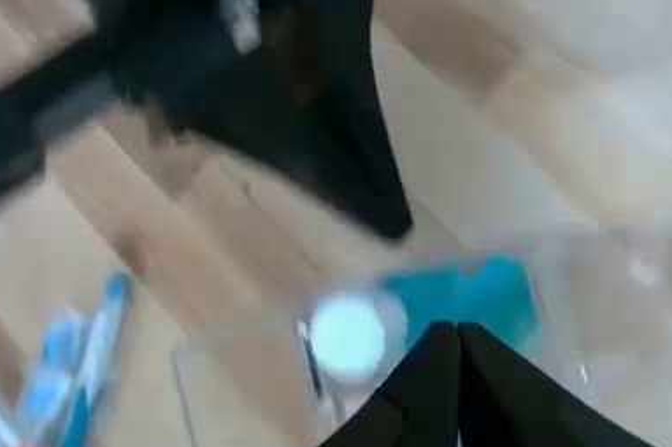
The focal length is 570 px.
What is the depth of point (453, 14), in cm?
23.8
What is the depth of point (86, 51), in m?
0.133
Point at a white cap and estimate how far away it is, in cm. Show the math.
Location: (346, 333)
Edge pixels: (309, 339), (386, 339)
Size in pixels = 386 - 309 = 77 px
True size ≈ 2.2 cm
Depth = focal length * true size / size in pixels = 570 * 2.2 / 77 = 16.3 cm
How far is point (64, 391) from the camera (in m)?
0.284
